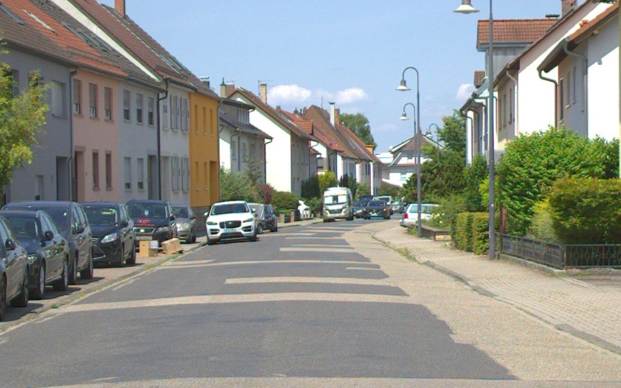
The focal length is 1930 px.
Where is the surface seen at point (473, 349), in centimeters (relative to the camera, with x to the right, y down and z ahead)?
(165, 156, 1940)

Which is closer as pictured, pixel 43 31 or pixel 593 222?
pixel 593 222

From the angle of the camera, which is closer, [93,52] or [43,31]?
[43,31]

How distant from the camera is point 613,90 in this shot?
5363cm

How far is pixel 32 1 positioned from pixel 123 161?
7.18m

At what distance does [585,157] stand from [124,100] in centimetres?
3344

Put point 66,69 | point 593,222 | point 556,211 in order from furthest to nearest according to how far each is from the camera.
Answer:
point 66,69, point 556,211, point 593,222

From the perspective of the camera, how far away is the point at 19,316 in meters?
26.6

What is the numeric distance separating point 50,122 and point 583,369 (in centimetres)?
4178

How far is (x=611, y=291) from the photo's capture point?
32.4 m

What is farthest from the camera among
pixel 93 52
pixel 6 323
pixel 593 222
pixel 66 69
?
pixel 93 52

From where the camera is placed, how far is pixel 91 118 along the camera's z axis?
7045 cm

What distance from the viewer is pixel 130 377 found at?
16712 millimetres

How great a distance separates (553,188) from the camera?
47.3 m

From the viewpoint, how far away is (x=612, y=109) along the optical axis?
5361 centimetres

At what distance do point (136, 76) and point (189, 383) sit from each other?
204 feet

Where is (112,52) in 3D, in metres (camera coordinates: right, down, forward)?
(-8.18, -5.81, 79.78)

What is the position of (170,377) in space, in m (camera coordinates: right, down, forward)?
(-1.21, 1.57, 16.60)

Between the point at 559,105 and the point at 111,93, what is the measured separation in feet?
57.6

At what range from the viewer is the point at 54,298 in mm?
32000

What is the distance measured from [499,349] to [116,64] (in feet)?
188

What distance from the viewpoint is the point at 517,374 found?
54.7 feet

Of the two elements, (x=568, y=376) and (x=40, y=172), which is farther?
(x=40, y=172)
